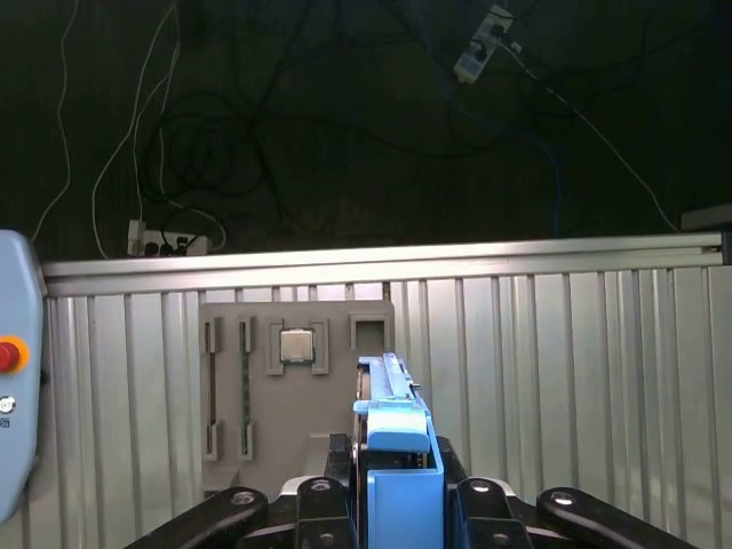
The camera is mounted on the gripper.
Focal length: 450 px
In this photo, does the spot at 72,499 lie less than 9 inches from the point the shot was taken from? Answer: no
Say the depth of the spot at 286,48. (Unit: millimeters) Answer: 1321 millimeters
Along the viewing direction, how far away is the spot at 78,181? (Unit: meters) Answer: 1.318 meters
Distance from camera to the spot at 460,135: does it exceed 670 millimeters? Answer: yes
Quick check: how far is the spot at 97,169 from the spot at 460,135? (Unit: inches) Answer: 42.3 inches
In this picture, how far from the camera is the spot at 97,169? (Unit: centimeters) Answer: 131.9 centimeters
